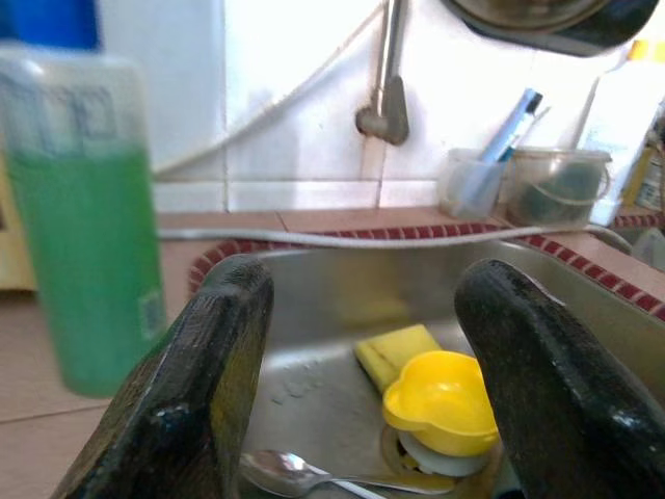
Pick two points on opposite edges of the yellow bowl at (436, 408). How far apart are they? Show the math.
True size: about 9.7 cm
Endpoints: (421, 355), (450, 455)
Size in the image = sqrt((450 - 421)^2 + (455 - 355)^2) = 104 px
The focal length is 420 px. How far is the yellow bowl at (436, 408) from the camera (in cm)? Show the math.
Distance from the camera = focal length * true size / size in the image = 420 * 9.7 / 104 = 39.2 cm
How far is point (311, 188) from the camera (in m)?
0.489
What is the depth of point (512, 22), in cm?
44.3
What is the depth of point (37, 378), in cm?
22.7
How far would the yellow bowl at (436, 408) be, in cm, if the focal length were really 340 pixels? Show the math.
Distance from the camera = focal length * true size / size in the image = 340 * 9.7 / 104 = 31.7 cm
